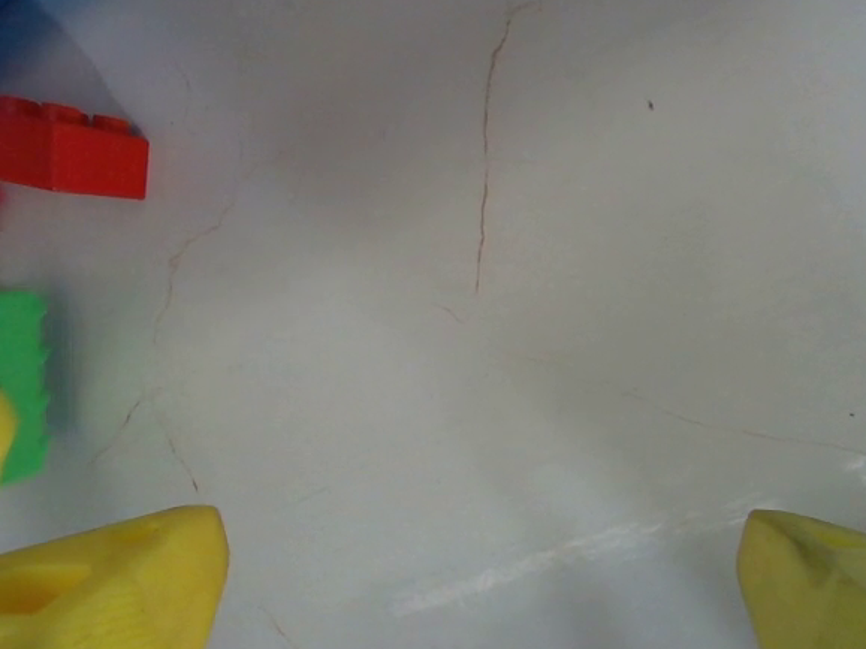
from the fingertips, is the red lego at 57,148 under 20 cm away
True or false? true
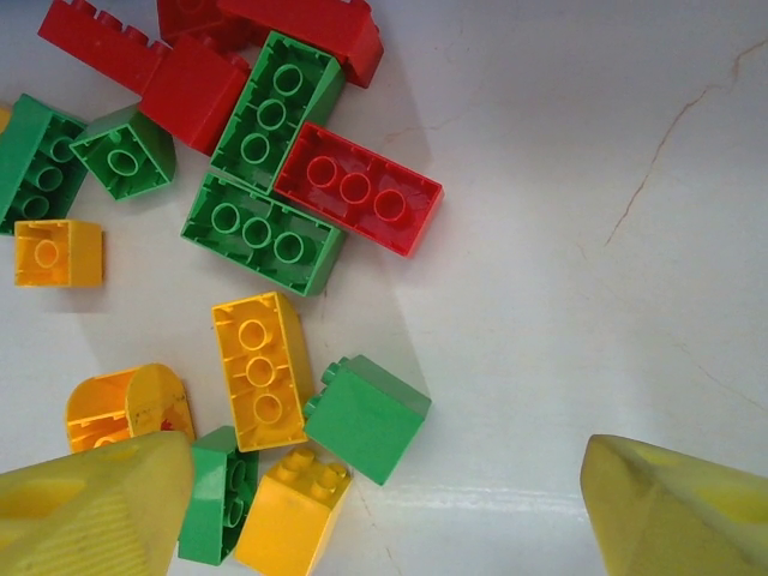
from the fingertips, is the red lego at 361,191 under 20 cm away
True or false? true
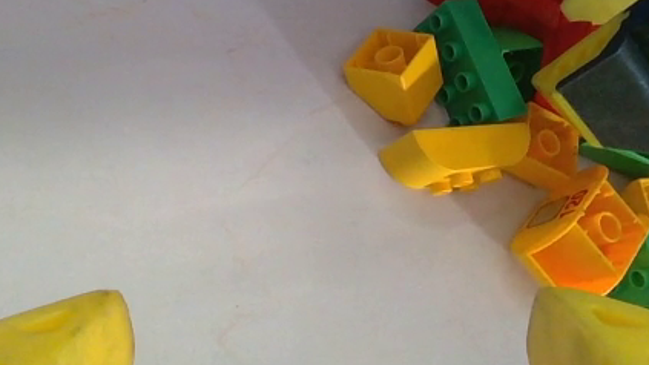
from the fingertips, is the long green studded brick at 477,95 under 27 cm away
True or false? true
